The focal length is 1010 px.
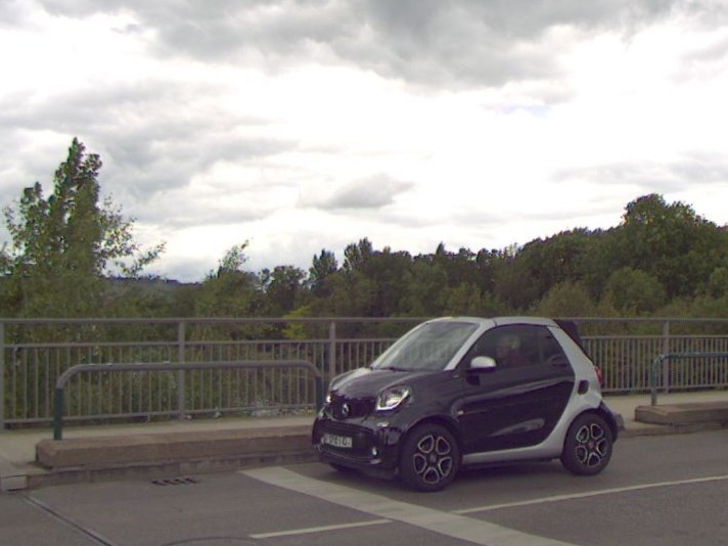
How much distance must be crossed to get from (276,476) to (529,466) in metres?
2.54

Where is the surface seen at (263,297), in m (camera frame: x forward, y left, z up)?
(19.75, 1.97, -0.47)

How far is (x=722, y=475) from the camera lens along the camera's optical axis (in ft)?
29.8

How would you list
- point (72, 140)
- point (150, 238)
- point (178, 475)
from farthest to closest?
point (72, 140) > point (150, 238) > point (178, 475)

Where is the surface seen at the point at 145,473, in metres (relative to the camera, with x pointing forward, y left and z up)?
(9.65, 2.10, -1.86)

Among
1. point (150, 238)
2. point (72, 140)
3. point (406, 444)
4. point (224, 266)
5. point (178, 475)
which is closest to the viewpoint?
point (406, 444)

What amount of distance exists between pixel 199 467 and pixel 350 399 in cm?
180

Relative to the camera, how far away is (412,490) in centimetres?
861

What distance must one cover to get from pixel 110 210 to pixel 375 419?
9164 mm

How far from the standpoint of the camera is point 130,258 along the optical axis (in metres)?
17.3

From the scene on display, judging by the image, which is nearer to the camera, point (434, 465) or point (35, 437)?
point (434, 465)

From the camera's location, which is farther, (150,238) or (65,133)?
(65,133)

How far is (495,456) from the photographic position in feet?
30.8

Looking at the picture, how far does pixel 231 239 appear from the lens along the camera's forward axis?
1923cm

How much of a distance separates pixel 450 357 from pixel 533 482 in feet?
4.33

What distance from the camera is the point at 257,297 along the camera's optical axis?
777 inches

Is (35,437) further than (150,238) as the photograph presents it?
No

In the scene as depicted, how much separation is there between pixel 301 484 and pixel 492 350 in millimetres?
2329

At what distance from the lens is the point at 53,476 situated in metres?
9.25

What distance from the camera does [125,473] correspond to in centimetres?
960

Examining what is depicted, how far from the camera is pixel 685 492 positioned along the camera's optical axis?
836 cm

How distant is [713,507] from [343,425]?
3.29 m

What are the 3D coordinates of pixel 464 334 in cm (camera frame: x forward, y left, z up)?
(938, -94, -56)
